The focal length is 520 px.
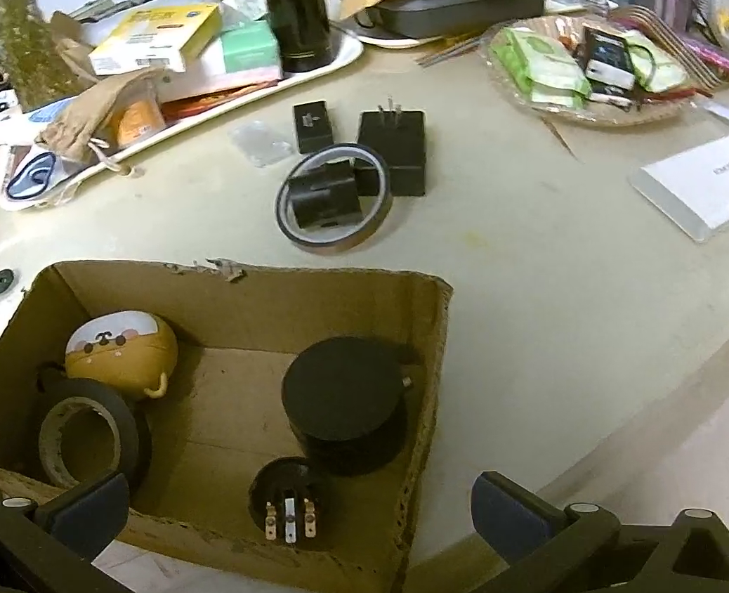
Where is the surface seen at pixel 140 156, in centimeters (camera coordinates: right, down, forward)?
(-22.2, -14.7, 48.6)

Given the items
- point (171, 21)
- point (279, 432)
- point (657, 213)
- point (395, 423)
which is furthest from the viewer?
point (171, 21)

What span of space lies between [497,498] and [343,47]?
57.1 centimetres

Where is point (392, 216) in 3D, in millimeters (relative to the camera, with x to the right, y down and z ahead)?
(21, -59, 385)

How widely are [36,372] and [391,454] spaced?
0.21m

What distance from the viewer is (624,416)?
268mm

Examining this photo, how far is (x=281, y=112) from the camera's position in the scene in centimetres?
50.1

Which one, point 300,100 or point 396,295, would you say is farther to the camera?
point 300,100

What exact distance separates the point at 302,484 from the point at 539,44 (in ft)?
1.48

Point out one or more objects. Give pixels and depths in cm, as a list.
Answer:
- black block (327, 195): 35.5 cm
- white tray (345, 55): 55.6 cm

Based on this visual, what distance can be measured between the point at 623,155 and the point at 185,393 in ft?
1.32

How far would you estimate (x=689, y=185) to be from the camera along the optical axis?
0.35 m

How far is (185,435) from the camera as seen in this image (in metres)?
0.28

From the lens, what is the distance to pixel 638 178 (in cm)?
38.0

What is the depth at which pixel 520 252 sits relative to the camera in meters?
0.35

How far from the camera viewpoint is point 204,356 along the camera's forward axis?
1.006ft

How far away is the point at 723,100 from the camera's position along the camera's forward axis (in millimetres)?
479

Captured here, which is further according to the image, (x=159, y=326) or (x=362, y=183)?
(x=362, y=183)
